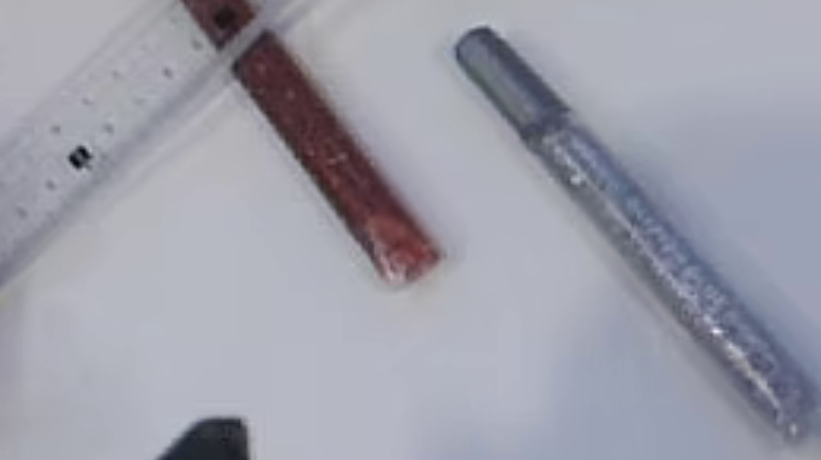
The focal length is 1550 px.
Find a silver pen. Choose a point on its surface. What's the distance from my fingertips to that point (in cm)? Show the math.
Where the fingertips would meet: pixel (569, 456), depth ≈ 12.1 cm
Silver pen: pixel (708, 309), depth ≈ 34.5 cm
Forward = object depth - fingertip depth = 34.5 - 12.1 = 22.4 cm
Right of the fingertips ≈ 2.9 cm
Down from the fingertips ≈ 1.4 cm
Straight-line distance = sqrt(forward^2 + right^2 + down^2) = sqrt(22.4^2 + 2.9^2 + 1.4^2) = 22.6 cm
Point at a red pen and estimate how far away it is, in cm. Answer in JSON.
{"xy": [283, 93], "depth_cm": 38.2}
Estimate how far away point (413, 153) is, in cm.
38.3
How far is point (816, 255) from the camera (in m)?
0.358
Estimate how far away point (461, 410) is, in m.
0.357
